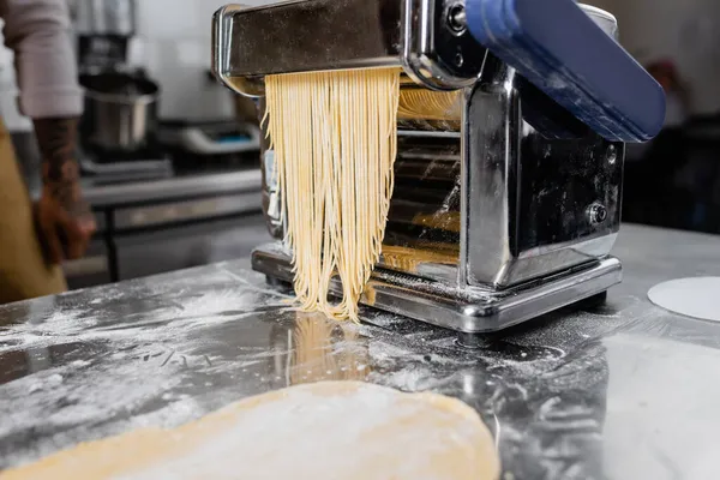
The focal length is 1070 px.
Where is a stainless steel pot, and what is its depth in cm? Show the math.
Location: (119, 111)
Endpoints: (118, 150), (120, 73)
Span in pixels = √((120 - 118)² + (150 - 73)²) = 77 px
Physical span ≈ 19.0 cm
Distance from the camera = focal length × physical span / span in pixels = 1070 × 19.0 / 77 = 264.0 cm
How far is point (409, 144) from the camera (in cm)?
135.4
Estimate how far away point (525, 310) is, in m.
1.255
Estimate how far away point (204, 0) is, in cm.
315.5
